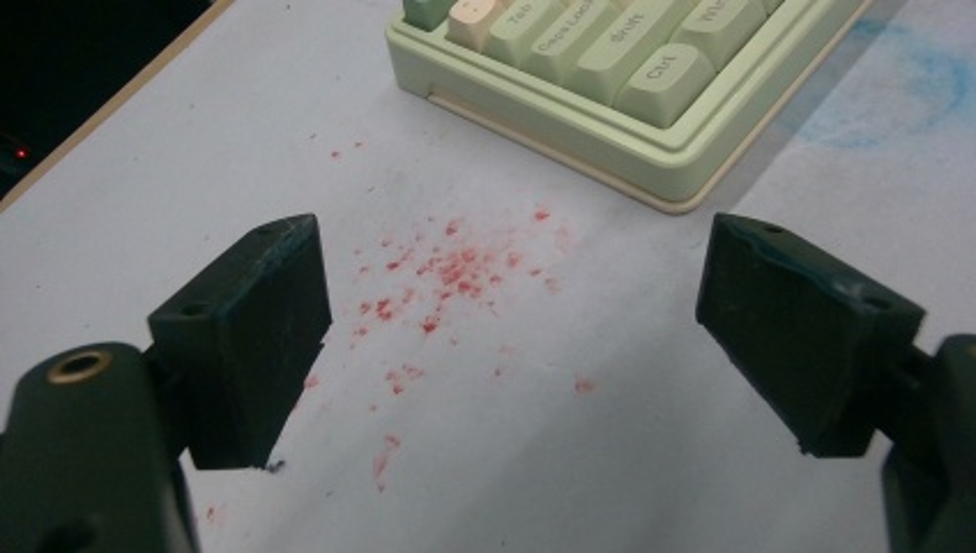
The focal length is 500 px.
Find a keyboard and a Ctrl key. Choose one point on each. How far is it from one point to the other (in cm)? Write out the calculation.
Keyboard: pixel (638, 86), depth ~ 13.3 cm
Ctrl key: pixel (673, 77), depth ~ 13.0 cm
Gap in the image plane ~ 0.8 cm
Depth gap = 13.3 - 13.0 = 0.3 cm
Total distance = sqrt(gap in the image plane**2 + depth gap**2) = sqrt(0.8**2 + 0.3**2) = 0.9 cm
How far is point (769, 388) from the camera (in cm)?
8.4
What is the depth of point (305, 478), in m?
0.15
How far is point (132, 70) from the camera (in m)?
1.42
